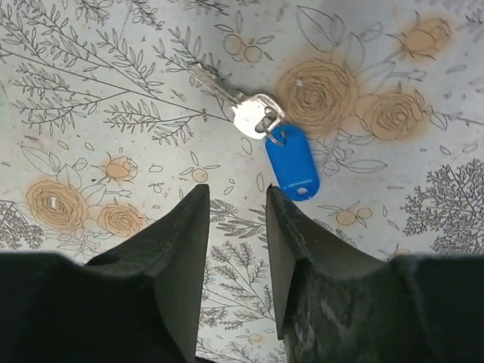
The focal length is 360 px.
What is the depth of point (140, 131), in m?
0.197
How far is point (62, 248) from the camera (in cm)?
24.5
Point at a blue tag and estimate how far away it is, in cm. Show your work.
Location: (289, 153)
Edges: (273, 169), (311, 156)
Apparent size = √((311 − 273)² + (169 − 156)²) = 40 px
Real size ≈ 2.1 cm
Depth = focal length × real size ÷ apparent size = 360 × 2.1 ÷ 40 = 18.9 cm
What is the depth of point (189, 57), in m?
0.175
